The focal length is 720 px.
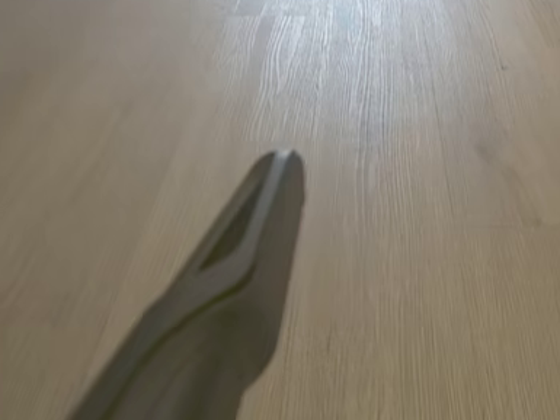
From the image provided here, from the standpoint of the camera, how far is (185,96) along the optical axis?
1.136 m

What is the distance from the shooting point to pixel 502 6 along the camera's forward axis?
1294 millimetres

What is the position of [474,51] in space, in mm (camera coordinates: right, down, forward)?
(322, -265, 1165)

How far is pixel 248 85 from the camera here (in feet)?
3.743

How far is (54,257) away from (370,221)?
1.148 ft

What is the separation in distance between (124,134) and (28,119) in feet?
0.499

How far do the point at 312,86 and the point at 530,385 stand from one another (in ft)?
1.993

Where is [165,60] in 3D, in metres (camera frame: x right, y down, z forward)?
(-0.185, -0.246, 1.222)

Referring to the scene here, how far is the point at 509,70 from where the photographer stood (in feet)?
3.642

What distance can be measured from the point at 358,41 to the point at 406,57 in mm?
105

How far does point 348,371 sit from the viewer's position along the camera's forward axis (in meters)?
0.717

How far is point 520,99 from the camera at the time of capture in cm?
104.6

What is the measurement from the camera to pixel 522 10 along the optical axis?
1.278 m

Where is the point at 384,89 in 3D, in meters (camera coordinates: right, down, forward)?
(0.156, -0.184, 1.100)

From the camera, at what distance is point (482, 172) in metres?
0.920

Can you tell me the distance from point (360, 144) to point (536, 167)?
0.800 ft

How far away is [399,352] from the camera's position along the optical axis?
2.370 feet

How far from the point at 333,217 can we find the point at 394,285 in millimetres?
136
